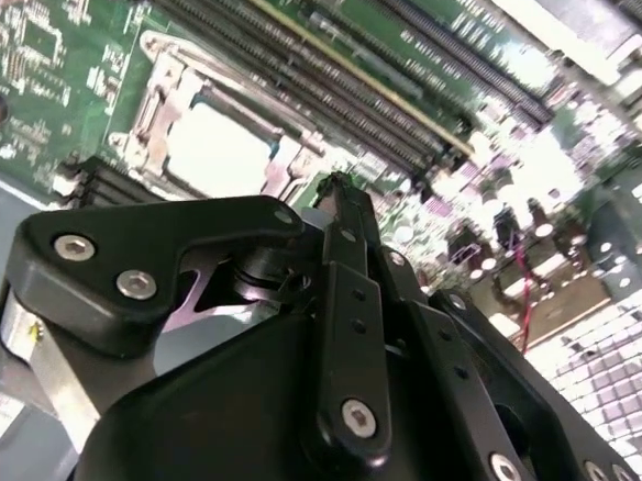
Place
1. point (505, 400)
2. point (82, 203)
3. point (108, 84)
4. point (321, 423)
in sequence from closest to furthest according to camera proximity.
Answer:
1. point (321, 423)
2. point (505, 400)
3. point (108, 84)
4. point (82, 203)

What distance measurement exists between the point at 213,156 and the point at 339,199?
0.265 ft

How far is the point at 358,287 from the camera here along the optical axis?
0.098 metres

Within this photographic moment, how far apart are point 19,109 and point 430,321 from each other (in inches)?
8.94

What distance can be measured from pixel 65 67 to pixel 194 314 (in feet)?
0.525

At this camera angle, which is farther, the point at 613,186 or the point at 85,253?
the point at 613,186

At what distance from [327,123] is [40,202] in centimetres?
17.4

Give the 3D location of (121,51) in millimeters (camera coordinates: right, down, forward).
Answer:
(-87, -83, 185)

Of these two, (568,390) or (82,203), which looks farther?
(568,390)

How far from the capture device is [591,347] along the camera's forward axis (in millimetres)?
265

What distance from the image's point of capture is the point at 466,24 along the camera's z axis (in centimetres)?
15.7

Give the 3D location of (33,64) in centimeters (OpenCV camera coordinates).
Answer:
(-13.4, -8.2, 19.6)

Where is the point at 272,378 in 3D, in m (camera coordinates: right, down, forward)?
(-0.008, 0.023, 0.074)

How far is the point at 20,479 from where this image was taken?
0.549ft

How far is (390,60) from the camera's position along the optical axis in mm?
169

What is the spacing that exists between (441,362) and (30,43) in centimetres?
21.8

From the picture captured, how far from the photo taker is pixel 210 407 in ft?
0.209

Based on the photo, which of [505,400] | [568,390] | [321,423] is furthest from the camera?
[568,390]

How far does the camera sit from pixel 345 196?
152 millimetres

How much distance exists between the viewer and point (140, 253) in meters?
0.080

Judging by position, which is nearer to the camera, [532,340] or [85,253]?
[85,253]

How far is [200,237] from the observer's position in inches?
3.63

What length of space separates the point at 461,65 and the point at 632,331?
0.194 metres
